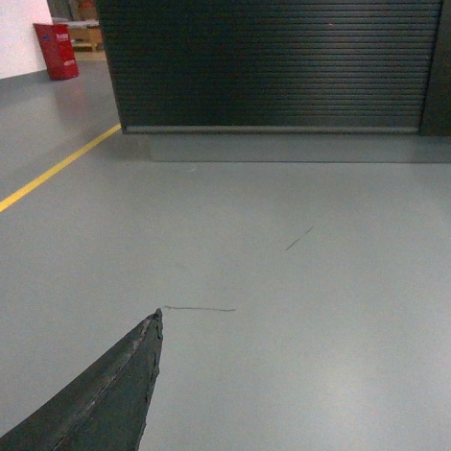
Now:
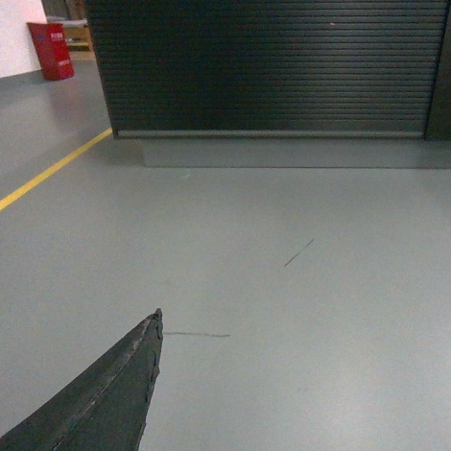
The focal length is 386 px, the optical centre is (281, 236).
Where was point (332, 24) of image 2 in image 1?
[330, 24]
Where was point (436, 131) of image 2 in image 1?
[429, 127]
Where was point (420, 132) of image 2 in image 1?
[415, 128]
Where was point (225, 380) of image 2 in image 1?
[230, 352]
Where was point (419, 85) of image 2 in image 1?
[414, 83]
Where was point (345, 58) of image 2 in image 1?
[343, 56]
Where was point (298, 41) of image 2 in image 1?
[298, 41]
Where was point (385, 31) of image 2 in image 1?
[381, 31]
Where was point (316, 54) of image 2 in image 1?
[315, 53]
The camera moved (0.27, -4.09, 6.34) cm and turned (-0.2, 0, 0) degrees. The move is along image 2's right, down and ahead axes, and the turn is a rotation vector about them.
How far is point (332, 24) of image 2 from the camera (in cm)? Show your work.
Same point in image 1: (330, 24)
Lens distortion: small
Corrected for the turn = (330, 24) rotated by (0.2, 0, 0) degrees = (330, 22)
Disparity in x = 330 − 332 = -2 px, too small to triangulate
Estimated depth ≈ 138.9 cm
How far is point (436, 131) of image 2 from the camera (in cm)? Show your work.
Same point in image 1: (429, 127)
Lens distortion: small
Corrected for the turn = (429, 127) rotated by (0.2, 0, 0) degrees = (429, 126)
Disparity in x = 429 − 436 = -7 px, too small to triangulate
Estimated depth ≈ 155.8 cm
